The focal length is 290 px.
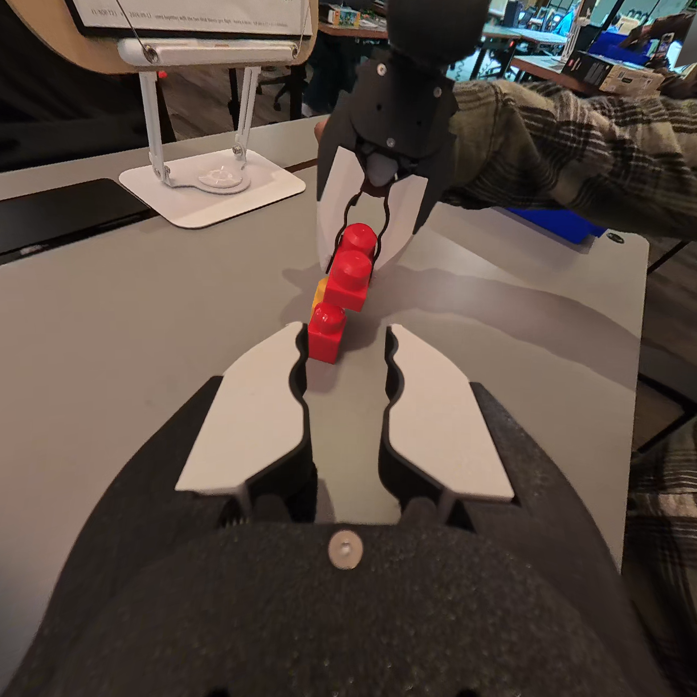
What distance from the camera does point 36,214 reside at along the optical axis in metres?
0.334

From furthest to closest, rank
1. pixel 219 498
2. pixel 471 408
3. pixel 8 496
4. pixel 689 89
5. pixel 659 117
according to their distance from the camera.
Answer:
1. pixel 689 89
2. pixel 659 117
3. pixel 8 496
4. pixel 471 408
5. pixel 219 498

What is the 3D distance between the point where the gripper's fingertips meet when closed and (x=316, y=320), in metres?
0.110

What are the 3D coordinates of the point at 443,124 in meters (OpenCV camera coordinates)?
(0.067, -0.158, 0.206)

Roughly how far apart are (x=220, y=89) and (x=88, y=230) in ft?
11.509

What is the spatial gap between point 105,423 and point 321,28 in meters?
2.451

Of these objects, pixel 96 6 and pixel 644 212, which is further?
pixel 644 212

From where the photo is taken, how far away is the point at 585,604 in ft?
0.155

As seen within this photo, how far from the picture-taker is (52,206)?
0.347 meters

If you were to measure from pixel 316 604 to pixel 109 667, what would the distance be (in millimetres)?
27

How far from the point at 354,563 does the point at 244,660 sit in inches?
0.77

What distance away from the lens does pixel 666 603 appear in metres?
0.253

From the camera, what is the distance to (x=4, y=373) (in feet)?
0.739

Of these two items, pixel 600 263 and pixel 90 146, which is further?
pixel 90 146

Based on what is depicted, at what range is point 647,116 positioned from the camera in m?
0.257

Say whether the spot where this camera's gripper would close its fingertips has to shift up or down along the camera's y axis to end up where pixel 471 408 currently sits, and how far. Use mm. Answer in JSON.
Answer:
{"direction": "down", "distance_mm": 27}

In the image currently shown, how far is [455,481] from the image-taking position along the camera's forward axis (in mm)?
64

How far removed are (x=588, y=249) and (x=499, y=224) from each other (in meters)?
0.170

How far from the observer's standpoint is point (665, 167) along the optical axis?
262mm

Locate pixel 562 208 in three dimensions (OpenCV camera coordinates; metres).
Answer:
(0.239, -0.156, 0.326)

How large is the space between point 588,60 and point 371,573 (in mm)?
1951

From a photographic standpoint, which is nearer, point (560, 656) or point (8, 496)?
point (560, 656)

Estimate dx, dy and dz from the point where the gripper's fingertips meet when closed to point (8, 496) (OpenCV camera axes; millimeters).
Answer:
(-212, 102, 39)

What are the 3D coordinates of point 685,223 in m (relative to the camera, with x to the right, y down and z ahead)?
(0.332, -0.123, 0.288)

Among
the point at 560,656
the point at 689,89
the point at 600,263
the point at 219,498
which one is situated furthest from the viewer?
the point at 689,89

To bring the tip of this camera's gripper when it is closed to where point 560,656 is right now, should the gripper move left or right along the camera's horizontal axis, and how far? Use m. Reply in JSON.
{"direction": "right", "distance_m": 0.029}

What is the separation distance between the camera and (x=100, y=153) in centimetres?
82.6
